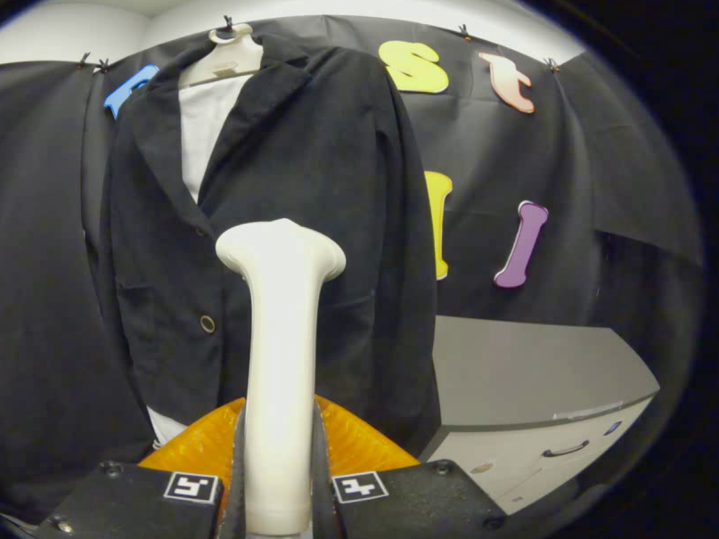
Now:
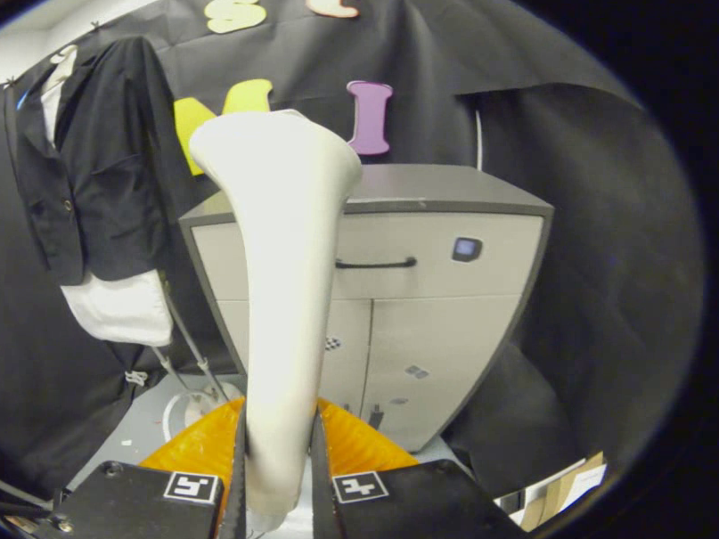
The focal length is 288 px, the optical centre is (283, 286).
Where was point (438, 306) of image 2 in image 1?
hidden
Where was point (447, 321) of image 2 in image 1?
hidden
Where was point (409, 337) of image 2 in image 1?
hidden
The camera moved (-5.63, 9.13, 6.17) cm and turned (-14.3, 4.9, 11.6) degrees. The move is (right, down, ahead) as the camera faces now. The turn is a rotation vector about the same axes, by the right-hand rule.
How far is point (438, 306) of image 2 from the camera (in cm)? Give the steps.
Match in image 1: hidden, so can't triangulate
Estimated depth: about 29.1 cm
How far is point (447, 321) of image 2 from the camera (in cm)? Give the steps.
Match in image 1: hidden, so can't triangulate
Estimated depth: about 29.8 cm
